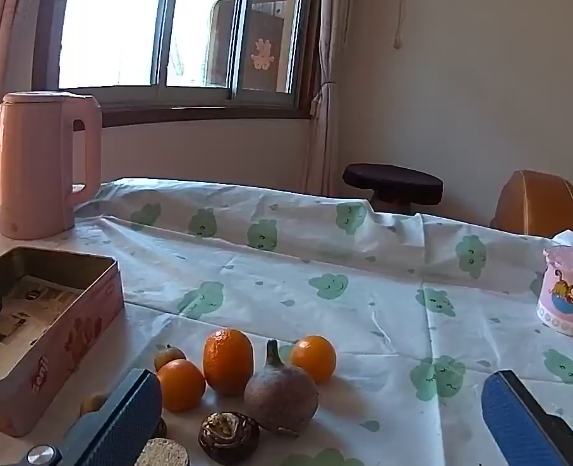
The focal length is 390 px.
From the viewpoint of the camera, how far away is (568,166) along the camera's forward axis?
1.951 m

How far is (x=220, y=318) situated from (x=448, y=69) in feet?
8.099

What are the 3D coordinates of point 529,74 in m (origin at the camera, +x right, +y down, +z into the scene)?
(1.501, -1.041, 1.954)

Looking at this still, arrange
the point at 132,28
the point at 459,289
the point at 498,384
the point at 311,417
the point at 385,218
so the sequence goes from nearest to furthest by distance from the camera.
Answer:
the point at 498,384, the point at 311,417, the point at 459,289, the point at 385,218, the point at 132,28

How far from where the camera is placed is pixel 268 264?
1.590 ft

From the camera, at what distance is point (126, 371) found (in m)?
0.275

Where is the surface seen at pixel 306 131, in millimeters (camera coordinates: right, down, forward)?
(122, -673, 2506)

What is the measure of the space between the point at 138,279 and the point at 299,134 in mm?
2169

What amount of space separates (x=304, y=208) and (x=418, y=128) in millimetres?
2167

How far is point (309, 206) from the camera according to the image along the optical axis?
55.2 centimetres

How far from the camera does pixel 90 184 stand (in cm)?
53.6

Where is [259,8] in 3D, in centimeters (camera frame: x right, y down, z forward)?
(-17.8, -130.8, 199.2)

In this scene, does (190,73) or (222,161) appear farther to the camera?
(222,161)

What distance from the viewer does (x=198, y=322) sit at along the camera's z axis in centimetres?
35.2

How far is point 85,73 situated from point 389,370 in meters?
1.481

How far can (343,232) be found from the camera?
1.713 feet

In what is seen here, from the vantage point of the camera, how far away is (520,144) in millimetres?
2097

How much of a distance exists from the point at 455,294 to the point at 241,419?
1.069ft

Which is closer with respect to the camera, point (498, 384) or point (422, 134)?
point (498, 384)

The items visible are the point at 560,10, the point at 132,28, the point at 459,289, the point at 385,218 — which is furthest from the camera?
the point at 560,10

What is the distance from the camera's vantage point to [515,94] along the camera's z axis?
2037mm

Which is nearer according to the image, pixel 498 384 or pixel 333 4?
pixel 498 384

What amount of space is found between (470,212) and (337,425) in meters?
2.455
